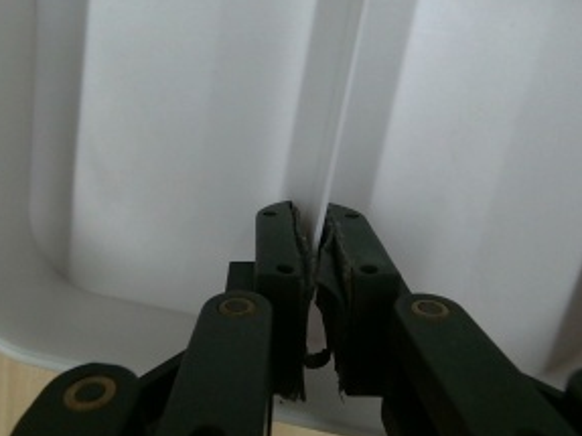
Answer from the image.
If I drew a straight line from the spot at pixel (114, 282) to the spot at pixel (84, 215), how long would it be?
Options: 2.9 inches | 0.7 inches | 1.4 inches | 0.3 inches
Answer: 0.7 inches
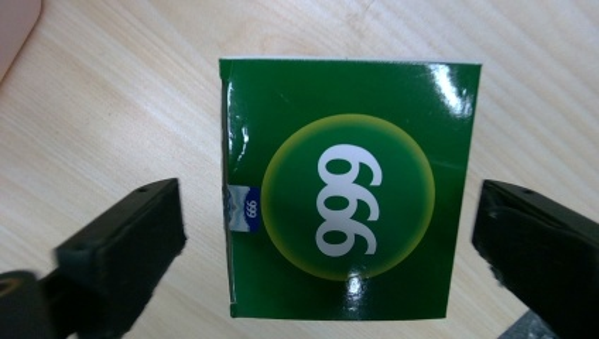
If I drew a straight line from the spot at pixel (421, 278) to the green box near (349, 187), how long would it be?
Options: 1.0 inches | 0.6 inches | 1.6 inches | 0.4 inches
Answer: 1.6 inches
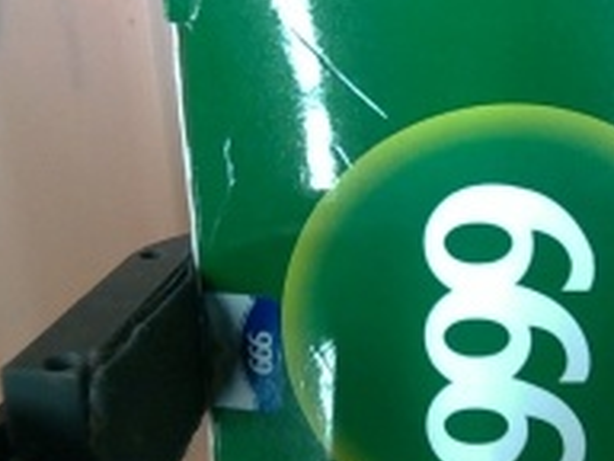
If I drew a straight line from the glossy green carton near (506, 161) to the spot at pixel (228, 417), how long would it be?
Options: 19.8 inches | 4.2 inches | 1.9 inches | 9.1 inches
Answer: 1.9 inches
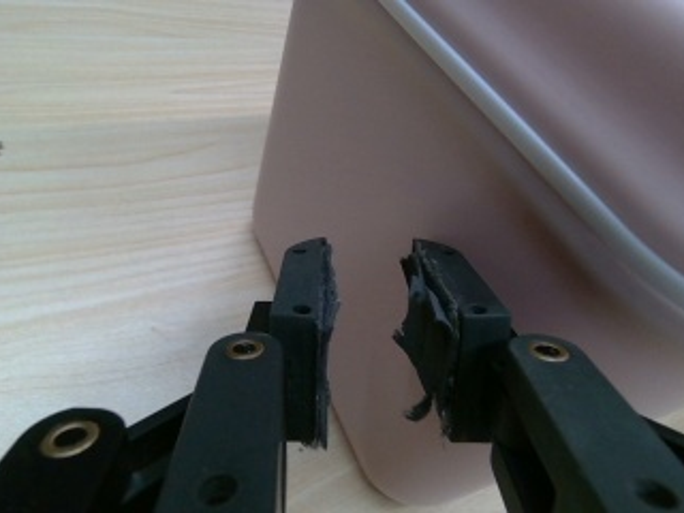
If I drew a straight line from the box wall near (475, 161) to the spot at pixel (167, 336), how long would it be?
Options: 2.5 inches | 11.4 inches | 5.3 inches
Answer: 5.3 inches
